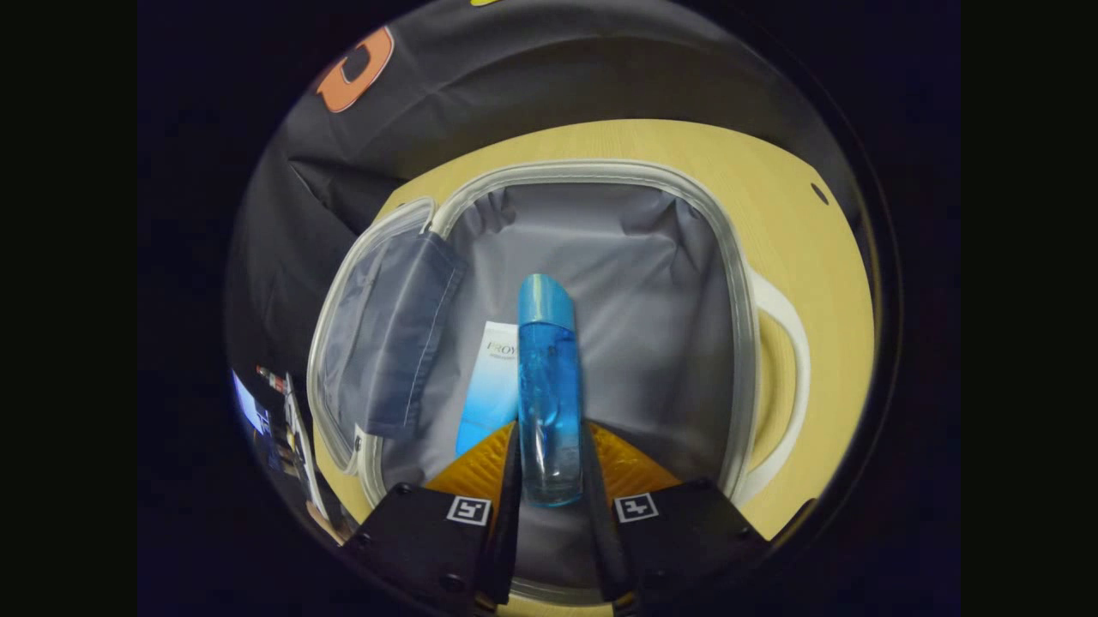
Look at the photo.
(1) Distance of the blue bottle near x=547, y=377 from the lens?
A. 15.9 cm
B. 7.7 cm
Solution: A. 15.9 cm
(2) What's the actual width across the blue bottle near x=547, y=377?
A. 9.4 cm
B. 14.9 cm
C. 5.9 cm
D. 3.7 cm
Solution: D. 3.7 cm
